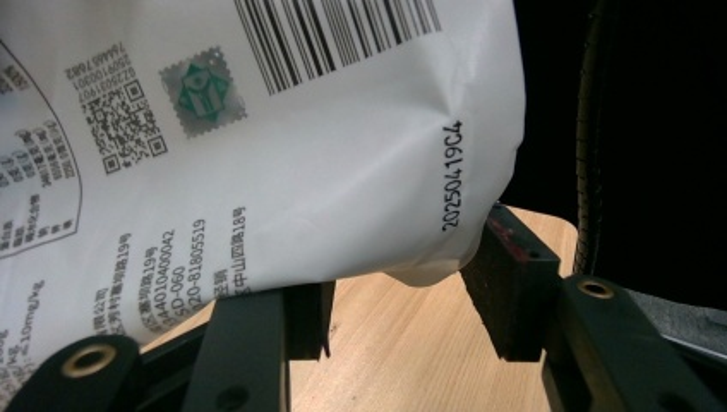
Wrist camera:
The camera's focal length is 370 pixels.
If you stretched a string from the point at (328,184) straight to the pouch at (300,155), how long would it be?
0.3 inches
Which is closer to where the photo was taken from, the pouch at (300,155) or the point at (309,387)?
the pouch at (300,155)
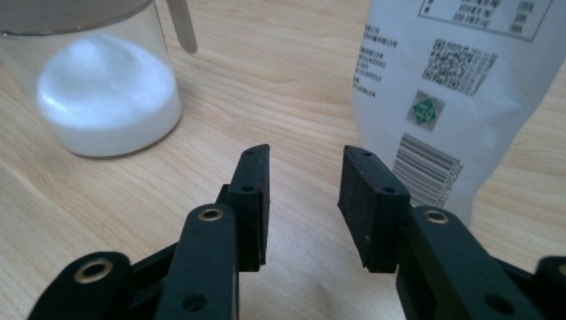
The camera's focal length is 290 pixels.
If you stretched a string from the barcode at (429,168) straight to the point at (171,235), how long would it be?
4.7 inches
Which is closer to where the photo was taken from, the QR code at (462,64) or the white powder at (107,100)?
the QR code
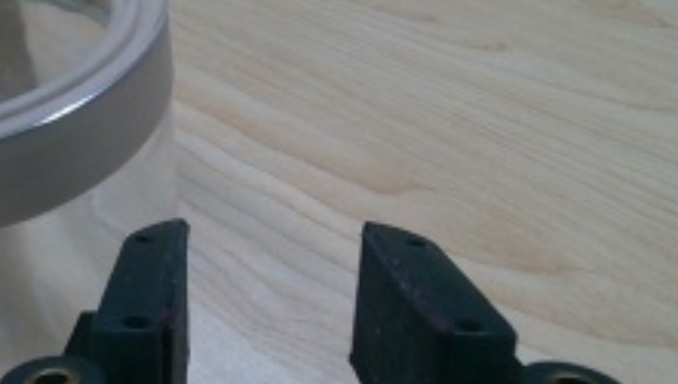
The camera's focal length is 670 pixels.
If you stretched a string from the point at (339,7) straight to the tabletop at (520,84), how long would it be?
3.3 inches
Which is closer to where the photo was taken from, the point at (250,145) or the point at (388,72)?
the point at (250,145)
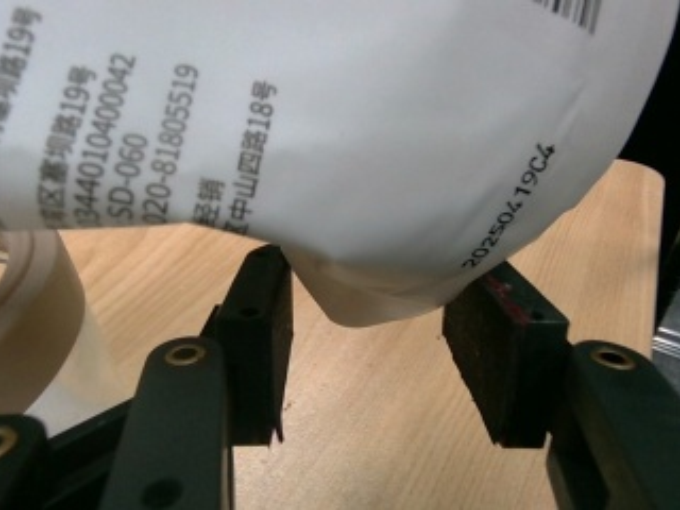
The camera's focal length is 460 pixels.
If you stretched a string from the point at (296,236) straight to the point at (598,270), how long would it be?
8.6 inches
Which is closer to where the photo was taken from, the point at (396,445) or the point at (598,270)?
the point at (396,445)
